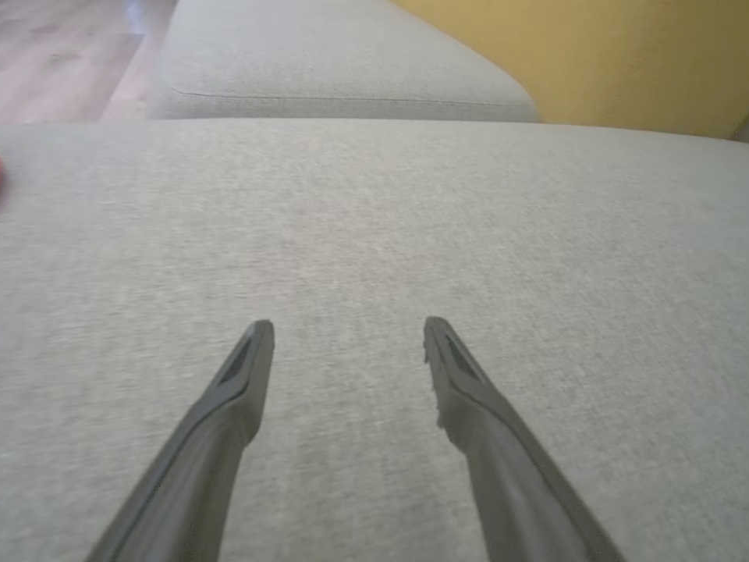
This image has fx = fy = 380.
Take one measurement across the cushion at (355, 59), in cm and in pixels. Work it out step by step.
Actual span ≈ 49.7 cm
Opposite edges: (160, 58), (488, 61)
Apparent span = √((488 − 160)² + (61 − 58)²) = 328 px
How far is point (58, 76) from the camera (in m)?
1.313
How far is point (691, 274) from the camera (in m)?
0.188
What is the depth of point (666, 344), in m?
0.154
